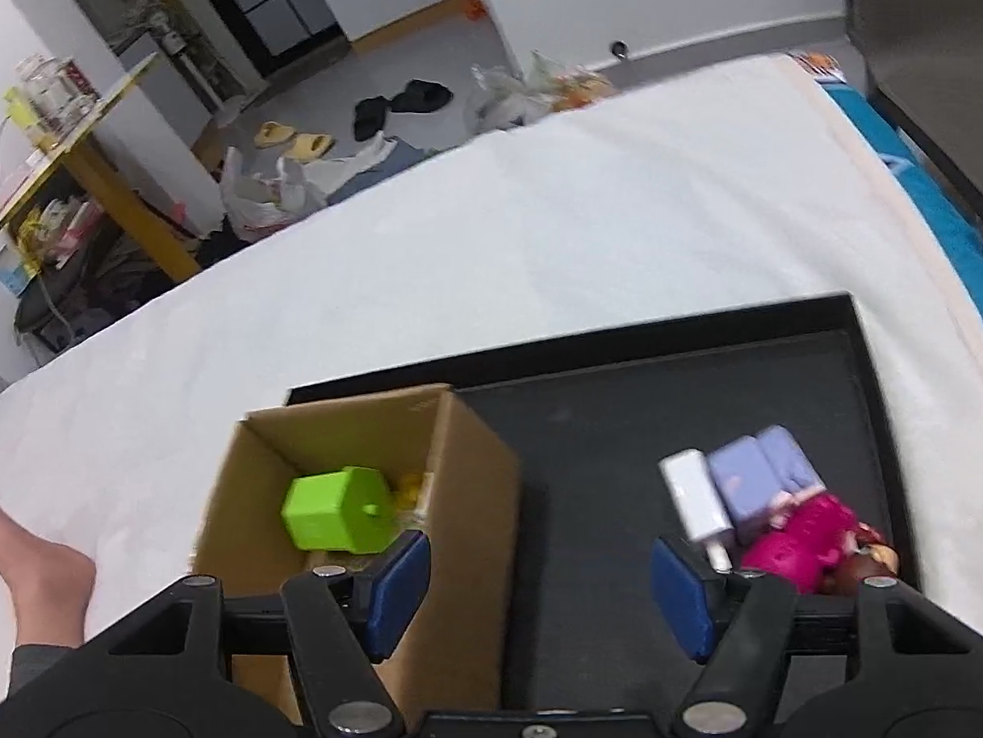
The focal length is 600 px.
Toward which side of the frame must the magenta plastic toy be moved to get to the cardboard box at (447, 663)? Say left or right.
Left.
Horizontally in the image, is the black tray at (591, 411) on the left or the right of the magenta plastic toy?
Left.
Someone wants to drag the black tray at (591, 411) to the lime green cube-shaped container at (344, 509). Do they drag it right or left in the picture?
Left.
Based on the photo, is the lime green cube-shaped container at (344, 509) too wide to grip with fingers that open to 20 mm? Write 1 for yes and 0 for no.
1
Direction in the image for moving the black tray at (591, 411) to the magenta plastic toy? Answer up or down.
Down.
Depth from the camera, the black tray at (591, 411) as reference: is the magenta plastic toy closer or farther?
Closer.
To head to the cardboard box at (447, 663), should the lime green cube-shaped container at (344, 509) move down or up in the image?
Down.
